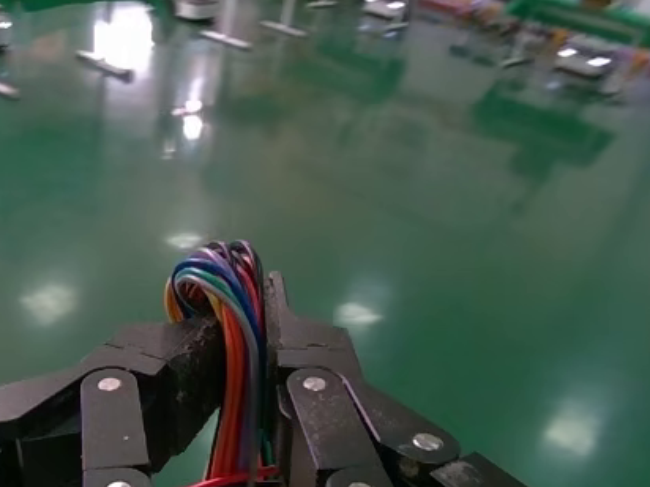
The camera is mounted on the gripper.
When you look at this picture and think about how far things are from the camera, which would you say is nearer, pixel (183, 100) or pixel (526, 315)? Reply in plain English. Answer: Comparing how far pixel (183, 100) and pixel (526, 315) are from the camera, the nearer is pixel (526, 315).
When you look at this picture and think about how far things are from the camera, which would you say is nearer, pixel (333, 166) or pixel (321, 2)? Reply in plain English. Answer: Comparing how far pixel (333, 166) and pixel (321, 2) are from the camera, the nearer is pixel (333, 166).
When you look at this picture and think about how far things are from the camera, which would you say is nearer, pixel (417, 248) or pixel (393, 341)? Reply in plain English. Answer: Comparing how far pixel (417, 248) and pixel (393, 341) are from the camera, the nearer is pixel (393, 341).
how far away is pixel (78, 259) from the camera in this shot
(in m) Reply in plain English. Answer: Seen from the camera, pixel (78, 259) lies at a depth of 2.18 metres.
Between pixel (393, 341) and pixel (417, 248), what's the distance? (in m) Reply in plain English. Answer: Straight-line distance, pixel (393, 341) to pixel (417, 248): 0.65 metres.
